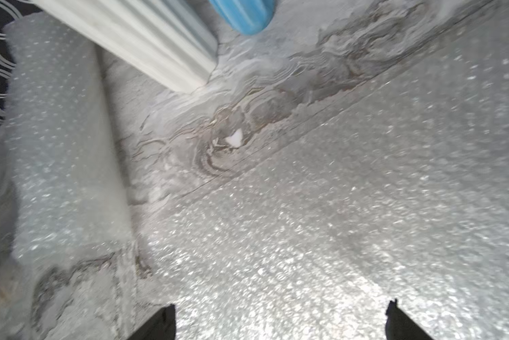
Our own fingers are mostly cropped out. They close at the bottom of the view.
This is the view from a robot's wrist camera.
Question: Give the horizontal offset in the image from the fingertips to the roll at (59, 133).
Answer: left 25.7 centimetres

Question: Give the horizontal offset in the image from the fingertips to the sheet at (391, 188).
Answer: right 8.8 centimetres

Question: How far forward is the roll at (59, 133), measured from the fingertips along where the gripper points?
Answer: 19.4 centimetres

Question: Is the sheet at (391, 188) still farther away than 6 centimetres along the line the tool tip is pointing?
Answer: yes

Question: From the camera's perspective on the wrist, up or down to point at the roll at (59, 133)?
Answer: up

